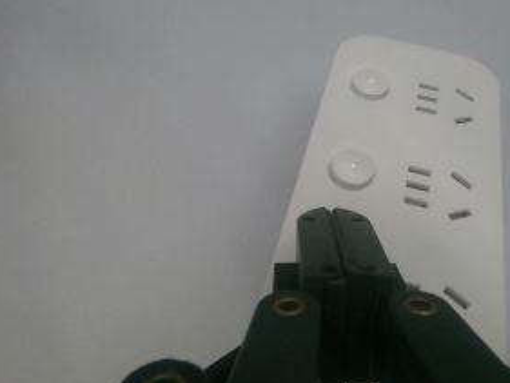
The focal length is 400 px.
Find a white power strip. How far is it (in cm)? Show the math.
Pixel: (403, 158)
Edges: (305, 153), (501, 213)
Size in the image = √((501 - 305)² + (213 - 153)²) = 205 px
Actual size ≈ 6.7 cm
Distance = focal length × actual size / size in the image = 400 × 6.7 / 205 = 13.1 cm
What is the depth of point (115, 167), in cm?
16.4
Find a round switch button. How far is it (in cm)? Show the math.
Pixel: (353, 167)
Edges: (329, 170), (374, 170)
Size in the image = 374 - 329 = 45 px
Actual size ≈ 1.5 cm
Distance = focal length × actual size / size in the image = 400 × 1.5 / 45 = 13.3 cm
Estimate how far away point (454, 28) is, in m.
0.230
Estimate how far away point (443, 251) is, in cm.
11.9
